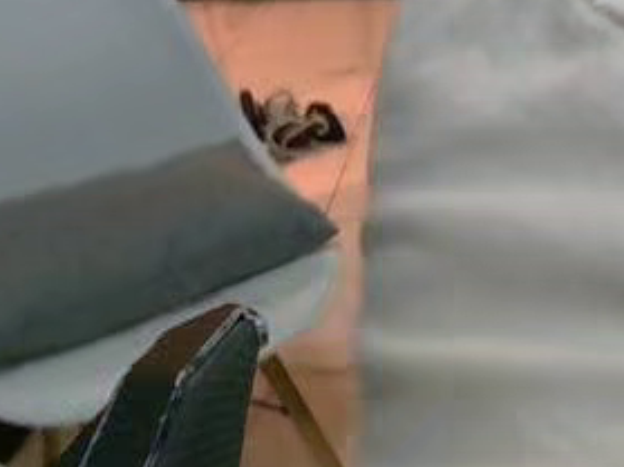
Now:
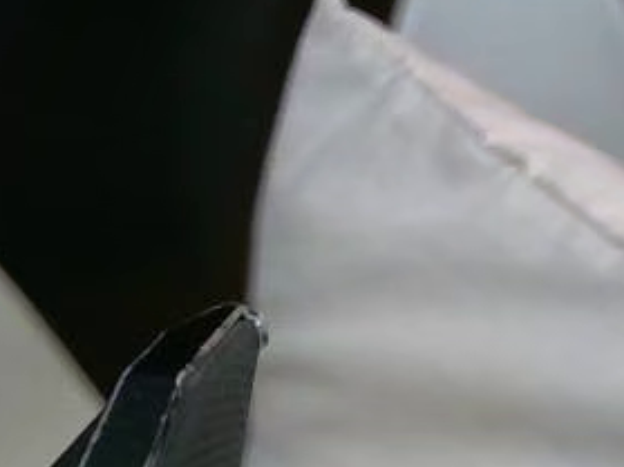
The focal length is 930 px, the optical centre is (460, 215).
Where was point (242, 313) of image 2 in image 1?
on the gripper
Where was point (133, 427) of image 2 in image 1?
on the gripper
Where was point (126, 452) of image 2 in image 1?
on the gripper
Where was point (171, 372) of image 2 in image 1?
on the gripper
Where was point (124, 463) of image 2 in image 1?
on the gripper
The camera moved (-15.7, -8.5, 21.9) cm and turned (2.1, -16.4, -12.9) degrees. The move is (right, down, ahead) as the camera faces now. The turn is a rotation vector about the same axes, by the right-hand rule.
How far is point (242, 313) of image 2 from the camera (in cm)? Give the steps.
Same point in image 1: it moves with the camera, so can't triangulate
Depth by eye ≈ 10.7 cm
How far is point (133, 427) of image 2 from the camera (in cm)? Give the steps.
Same point in image 1: it moves with the camera, so can't triangulate
Depth by eye ≈ 8.0 cm
